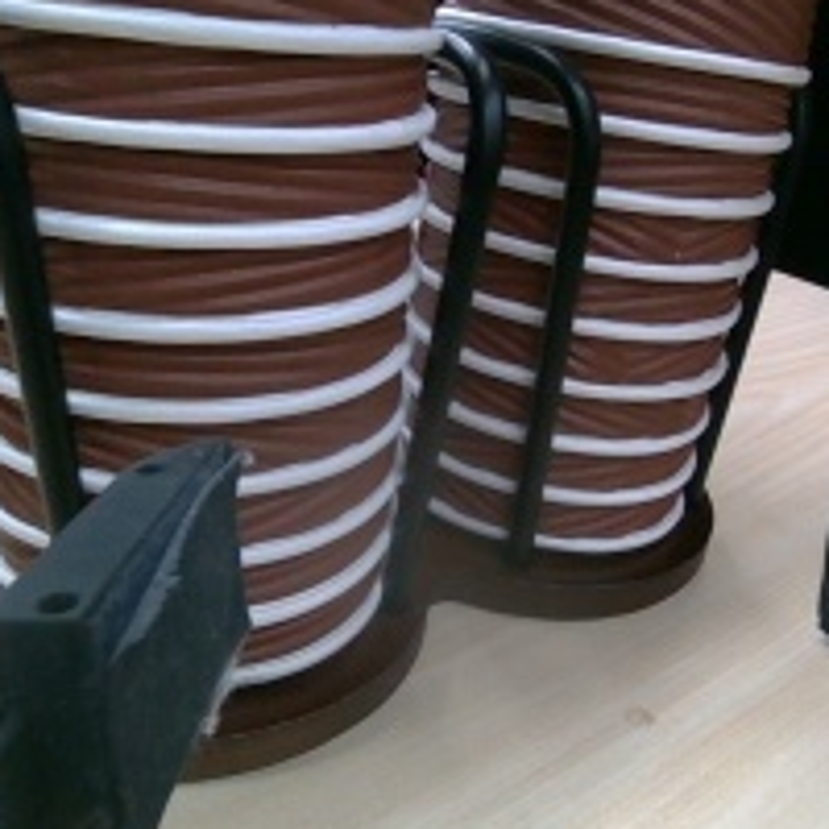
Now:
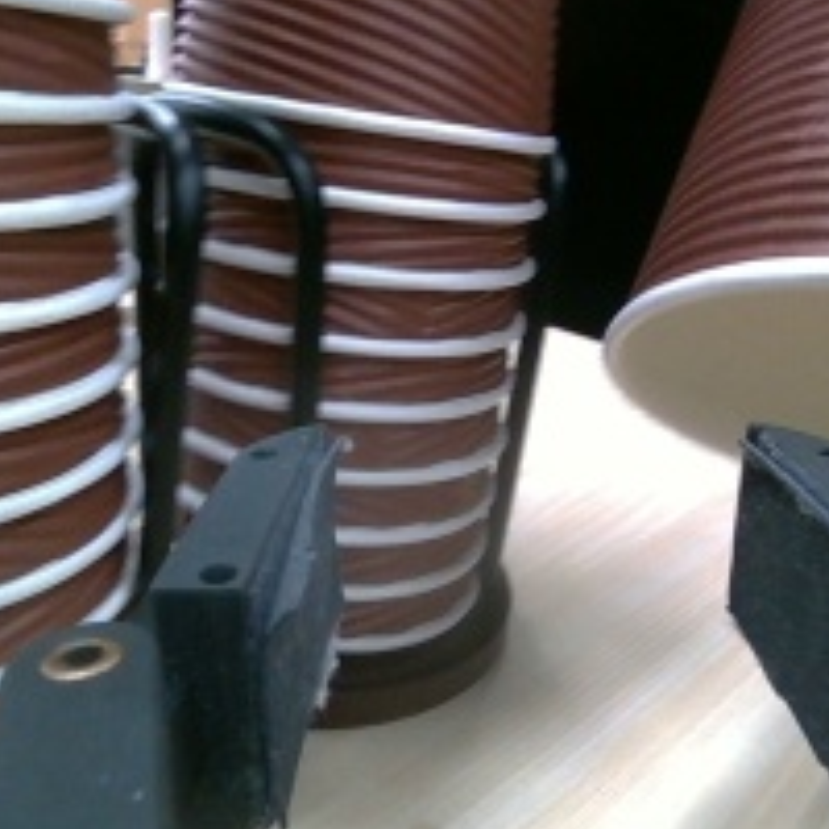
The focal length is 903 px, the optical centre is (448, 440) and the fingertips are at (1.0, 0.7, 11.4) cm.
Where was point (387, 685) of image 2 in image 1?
[604, 584]
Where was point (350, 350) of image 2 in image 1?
[605, 271]
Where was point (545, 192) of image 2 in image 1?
[792, 126]
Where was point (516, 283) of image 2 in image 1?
[758, 213]
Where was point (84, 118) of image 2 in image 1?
[415, 50]
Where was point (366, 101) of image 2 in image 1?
[641, 31]
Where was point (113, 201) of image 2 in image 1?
[425, 126]
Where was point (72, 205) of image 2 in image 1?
[399, 129]
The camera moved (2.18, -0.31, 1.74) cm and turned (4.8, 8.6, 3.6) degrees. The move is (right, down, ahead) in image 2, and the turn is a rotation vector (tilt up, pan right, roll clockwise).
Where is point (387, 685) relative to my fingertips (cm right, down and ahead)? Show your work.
In image 1: (604, 584)
Lens distortion: small
With the camera's turn undone = (604, 584) rotated by (-4.8, -8.6, -3.6) degrees = (479, 654)
Shift in x = 479 - 387 = 92 px
Pixels from centre = 479 - 448 = 31 px
Depth = (focal length × move right - pixels from centre × move ahead) / shift = (903 × 2.18 - 31 × 1.74) / 92 = (1968.54 - 53.94) / 92 = 1914.6 / 92 = 20.8 cm
Right of the camera = (x - centre x) × depth / focal length = (387 - 448) × 20.8 / 903 = -1.4 cm
Down from the camera = (y - centre y) × depth / focal length = (685 - 440) × 20.8 / 903 = 5.6 cm
Offset = (right, down, depth) - fingertips = (-1.4, 5.6, 20.8) - (1.0, 0.7, 11.4) = (-2.4, 4.9, 9.4) cm
Is that point where the fingertips would close? no
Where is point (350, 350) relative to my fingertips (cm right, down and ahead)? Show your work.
In image 1: (605, 271)
Lens distortion: small
With the camera's turn undone = (605, 271) rotated by (-4.8, -8.6, -3.6) degrees = (459, 345)
Shift in x = 459 - 350 = 109 px
Pixels from centre = 459 - 448 = 11 px
Depth = (focal length × move right - pixels from centre × move ahead) / shift = (903 × 2.18 - 11 × 1.74) / 109 = (1968.54 - 19.14) / 109 = 1949.4 / 109 = 17.9 cm
Right of the camera = (x - centre x) × depth / focal length = (350 - 448) × 17.9 / 903 = -1.9 cm
Down from the camera = (y - centre y) × depth / focal length = (350 - 440) × 17.9 / 903 = -1.8 cm
Offset = (right, down, depth) - fingertips = (-1.9, -1.8, 17.9) - (1.0, 0.7, 11.4) = (-2.9, -2.5, 6.5) cm
Is that point where the fingertips would close? no
